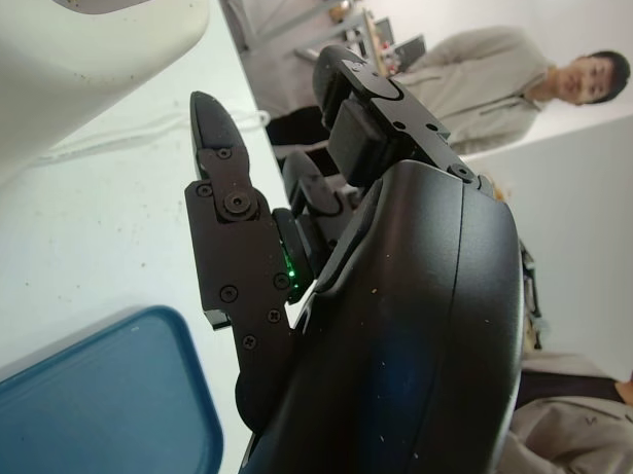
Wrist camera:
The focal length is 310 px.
- Pixel [572, 254] is how far from the camera, in metres? Number only.
= 2.856
- How do pixel [69, 241] and pixel [235, 420] compare, which is closer to the camera?
= pixel [69, 241]
- How far is pixel [34, 337] from me, looking through this camera, in metres? Number only.
= 0.179
- Which is closer to where the photo was taken from, pixel [10, 354] or pixel [249, 385]?
= pixel [249, 385]
- How far do you reckon pixel [34, 337] is from pixel [572, 254], in metres? Number only.
= 3.640
- How far apart are pixel [10, 354] and pixel [89, 141] in real space, point to point, in metres? Number only.
= 0.157
